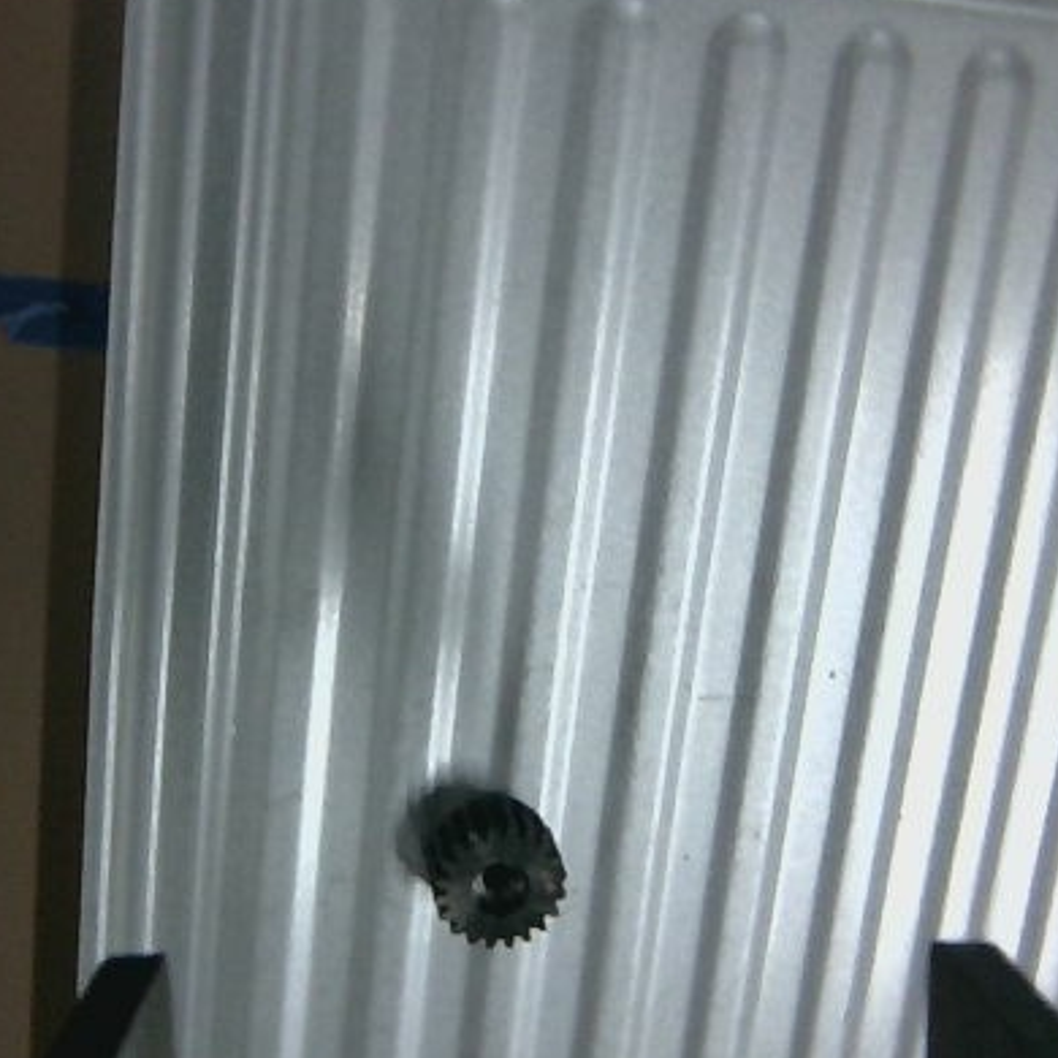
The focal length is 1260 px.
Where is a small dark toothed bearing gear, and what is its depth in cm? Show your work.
Pixel: (492, 864)
Edge pixels: (461, 806), (527, 937)
Span in the image = sqrt((527 - 461)^2 + (937 - 806)^2) = 147 px
Real span: about 2.3 cm
Depth = focal length * real span / span in the image = 1260 * 2.3 / 147 = 19.7 cm
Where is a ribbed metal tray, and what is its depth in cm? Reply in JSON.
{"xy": [693, 313], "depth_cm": 19.8}
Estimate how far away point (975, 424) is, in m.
0.208
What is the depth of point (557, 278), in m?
0.195
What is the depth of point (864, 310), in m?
0.202
